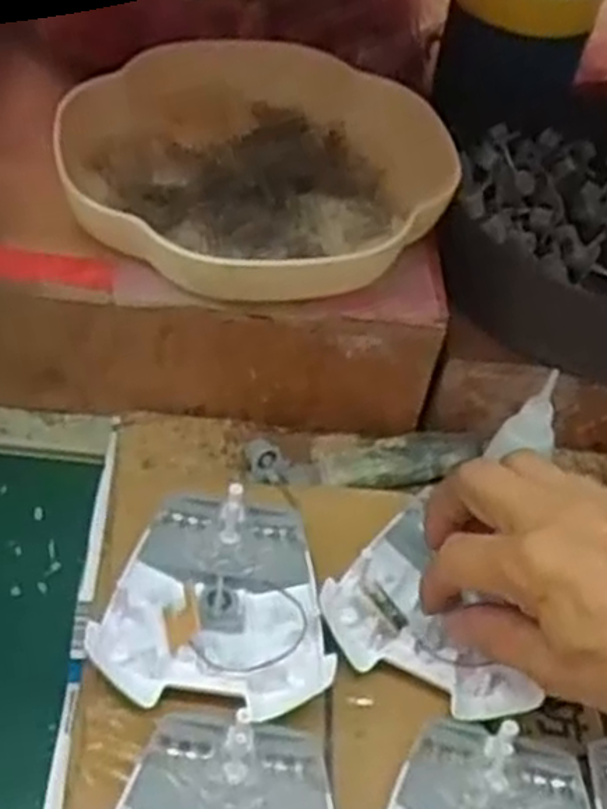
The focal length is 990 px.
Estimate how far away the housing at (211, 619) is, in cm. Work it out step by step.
Opposite edges: (86, 655), (336, 655)
Actual span ≈ 11.3 cm
Span in pixels = 336 - 86 = 250 px
Distance = focal length × actual span / span in pixels = 990 × 11.3 / 250 = 44.7 cm
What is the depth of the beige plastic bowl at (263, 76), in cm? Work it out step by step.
Opposite edges: (54, 164), (459, 164)
Actual span ≈ 21.3 cm
Span in pixels = 459 - 54 = 405 px
Distance = focal length × actual span / span in pixels = 990 × 21.3 / 405 = 52.1 cm
